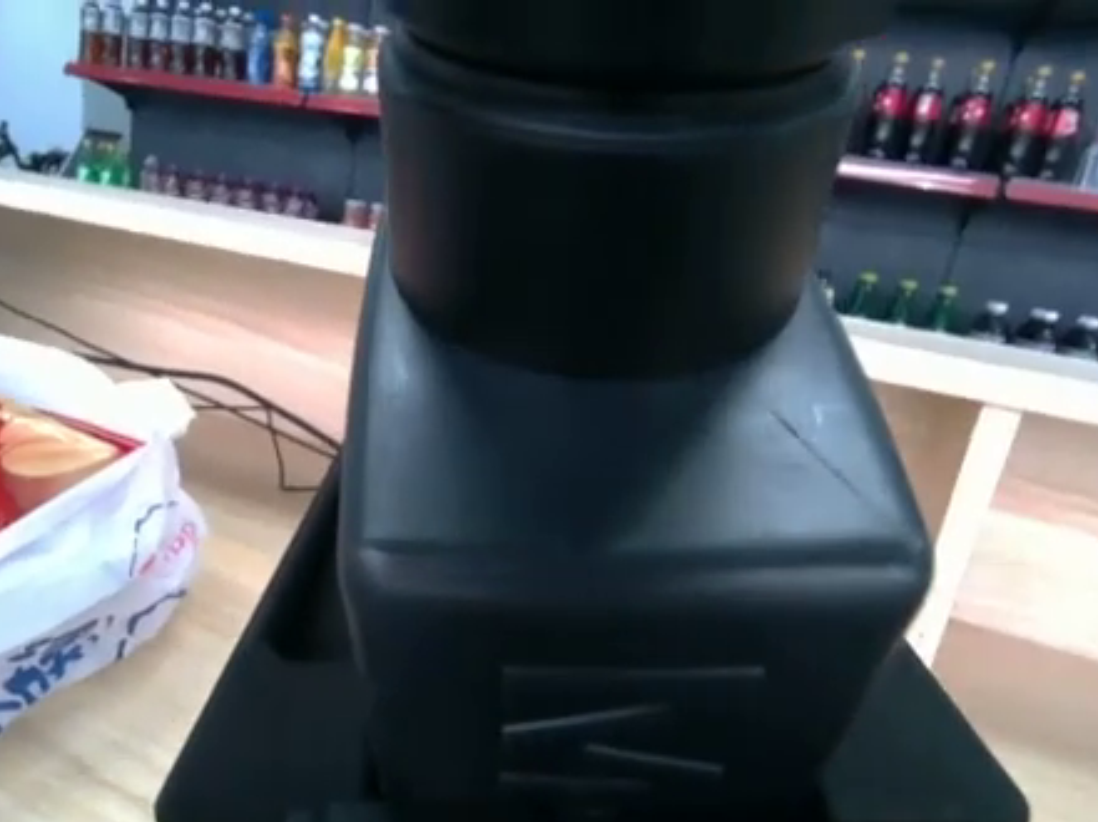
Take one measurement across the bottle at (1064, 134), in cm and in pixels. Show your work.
True size: about 19.1 cm
Edge pixels: (1056, 179), (1076, 71)
Size in pixels = sqrt((1076 - 1056)^2 + (179 - 71)^2) = 110 px
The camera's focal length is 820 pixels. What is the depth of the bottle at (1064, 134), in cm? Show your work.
Depth = focal length * true size / size in pixels = 820 * 19.1 / 110 = 142.4 cm
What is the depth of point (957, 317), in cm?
158.0
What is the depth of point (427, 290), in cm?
6.1
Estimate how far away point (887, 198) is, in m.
1.66
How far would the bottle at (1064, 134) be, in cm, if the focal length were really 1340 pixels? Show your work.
Depth = focal length * true size / size in pixels = 1340 * 19.1 / 110 = 232.7 cm
